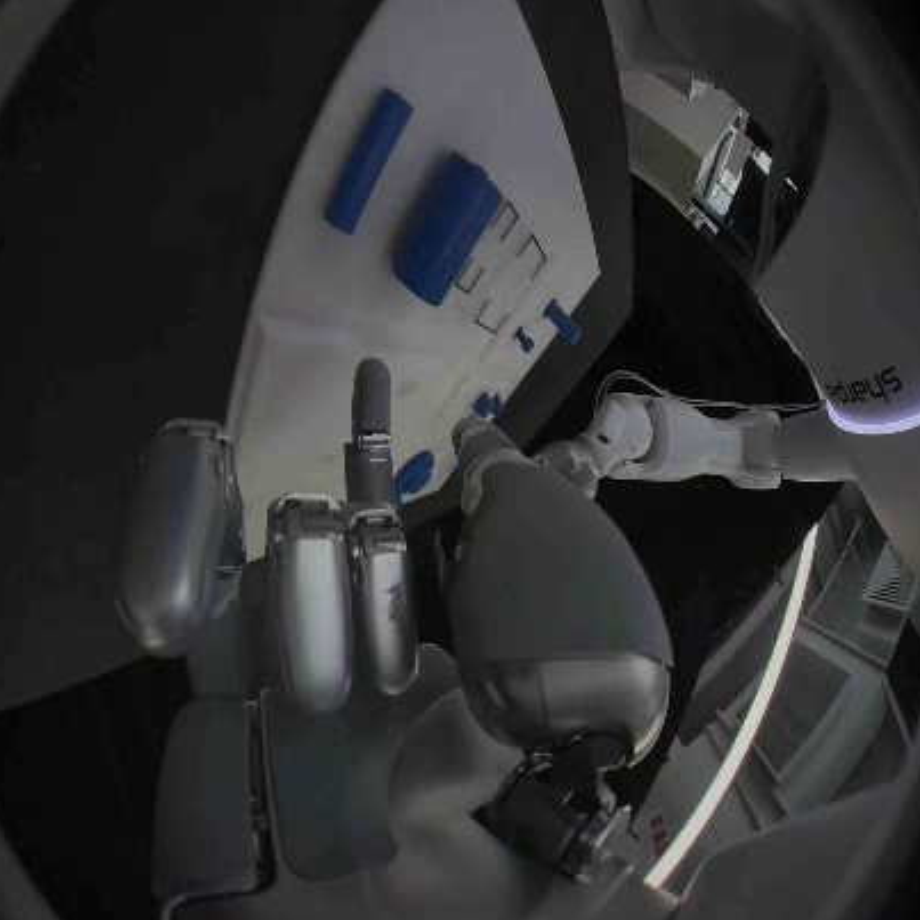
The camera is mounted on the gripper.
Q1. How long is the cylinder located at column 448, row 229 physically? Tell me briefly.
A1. 60 millimetres end to end.

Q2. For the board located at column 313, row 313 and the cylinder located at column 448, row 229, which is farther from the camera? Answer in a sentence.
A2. The board is the more distant one.

